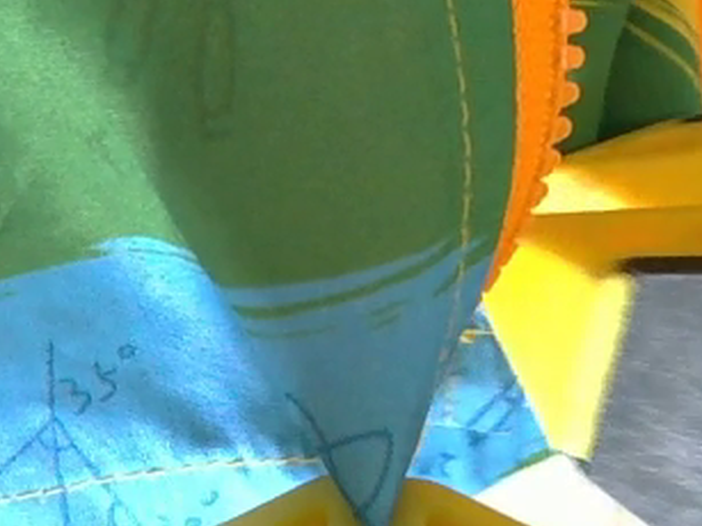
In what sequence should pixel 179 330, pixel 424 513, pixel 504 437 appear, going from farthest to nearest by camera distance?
pixel 504 437, pixel 179 330, pixel 424 513

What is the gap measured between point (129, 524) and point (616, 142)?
0.116 m

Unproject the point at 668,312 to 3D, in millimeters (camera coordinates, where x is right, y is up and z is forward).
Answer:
(44, -7, 125)

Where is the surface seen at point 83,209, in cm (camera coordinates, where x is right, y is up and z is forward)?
(-3.6, 0.7, 12.3)

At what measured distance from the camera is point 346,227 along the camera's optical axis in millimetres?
97

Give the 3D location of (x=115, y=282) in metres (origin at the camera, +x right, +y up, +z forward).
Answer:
(-0.034, -0.003, 0.131)

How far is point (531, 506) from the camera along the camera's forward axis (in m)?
0.234

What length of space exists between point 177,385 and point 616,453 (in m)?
0.067

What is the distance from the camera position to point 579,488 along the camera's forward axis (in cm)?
24.7

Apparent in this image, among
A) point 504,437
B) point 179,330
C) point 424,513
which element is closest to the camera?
point 424,513

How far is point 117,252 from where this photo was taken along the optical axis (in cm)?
12.8

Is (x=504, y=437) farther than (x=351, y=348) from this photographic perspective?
Yes

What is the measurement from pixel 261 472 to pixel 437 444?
6.6cm

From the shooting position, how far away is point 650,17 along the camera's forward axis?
7.11 inches

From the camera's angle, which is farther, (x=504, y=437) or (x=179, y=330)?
(x=504, y=437)

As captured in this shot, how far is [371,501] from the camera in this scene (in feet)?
0.274

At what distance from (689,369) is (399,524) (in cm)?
6.0

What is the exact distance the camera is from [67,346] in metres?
0.135

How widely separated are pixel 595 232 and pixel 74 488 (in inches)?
3.54

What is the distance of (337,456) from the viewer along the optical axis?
0.092 meters

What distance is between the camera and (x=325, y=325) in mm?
95
